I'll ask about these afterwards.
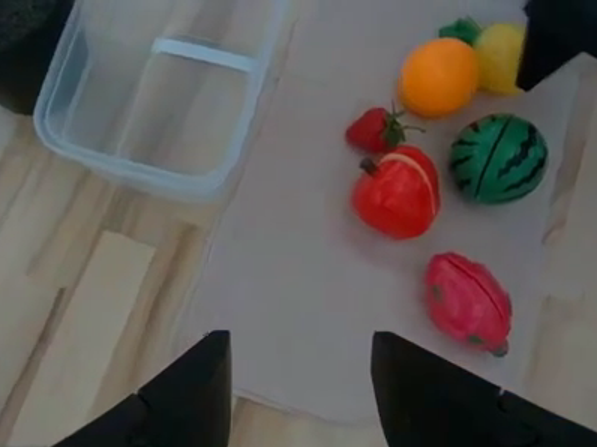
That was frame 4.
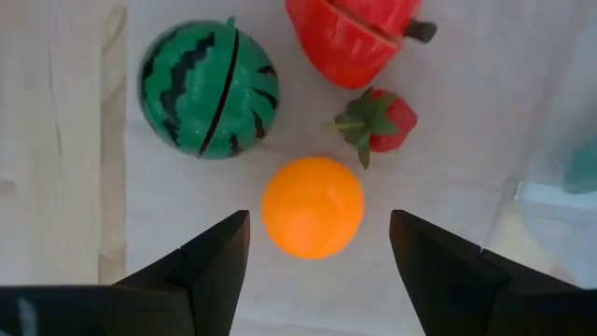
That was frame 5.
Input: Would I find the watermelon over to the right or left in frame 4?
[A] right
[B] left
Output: A
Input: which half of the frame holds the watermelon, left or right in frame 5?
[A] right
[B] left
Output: B
